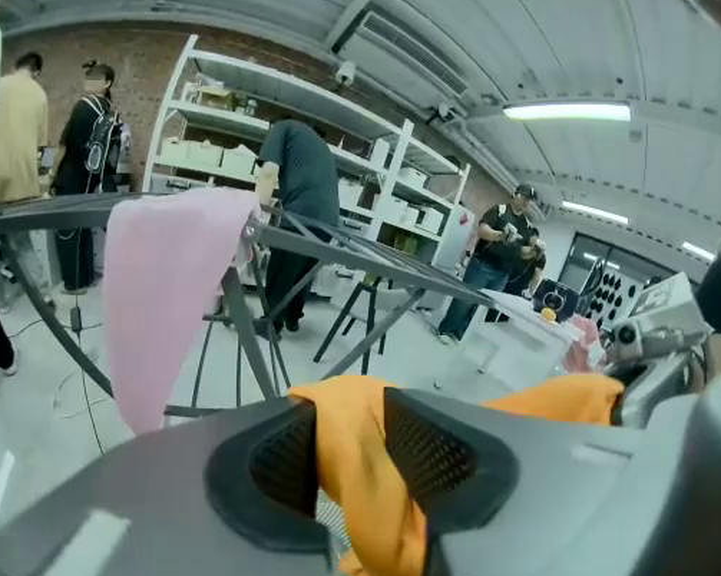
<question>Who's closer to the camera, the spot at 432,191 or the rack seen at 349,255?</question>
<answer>The rack seen at 349,255</answer>
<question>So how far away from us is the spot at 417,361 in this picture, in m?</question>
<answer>Around 1.728m</answer>
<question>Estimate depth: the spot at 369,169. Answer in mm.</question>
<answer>Around 1926mm</answer>
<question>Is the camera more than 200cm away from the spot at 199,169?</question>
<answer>No</answer>
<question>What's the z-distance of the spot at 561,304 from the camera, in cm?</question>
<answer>Around 101.1cm</answer>
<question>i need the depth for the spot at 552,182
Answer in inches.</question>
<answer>Around 113.1in</answer>
